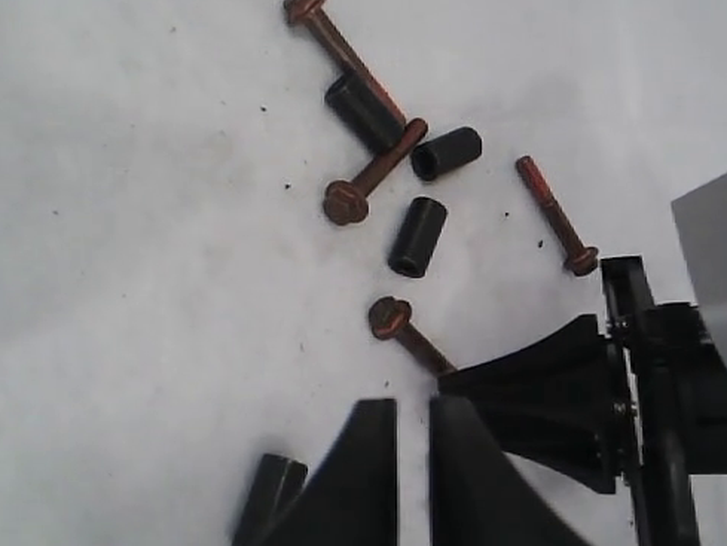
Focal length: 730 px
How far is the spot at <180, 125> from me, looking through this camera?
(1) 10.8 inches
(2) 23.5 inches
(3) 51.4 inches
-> 1
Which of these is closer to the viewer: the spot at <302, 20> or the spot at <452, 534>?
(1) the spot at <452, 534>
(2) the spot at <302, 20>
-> 1
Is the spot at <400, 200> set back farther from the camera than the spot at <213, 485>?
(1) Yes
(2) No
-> 1
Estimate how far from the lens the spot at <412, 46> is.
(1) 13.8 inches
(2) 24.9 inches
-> 1
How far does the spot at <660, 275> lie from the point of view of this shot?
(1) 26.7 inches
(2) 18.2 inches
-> 2
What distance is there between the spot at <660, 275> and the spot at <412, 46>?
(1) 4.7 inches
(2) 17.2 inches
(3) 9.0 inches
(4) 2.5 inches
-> 3
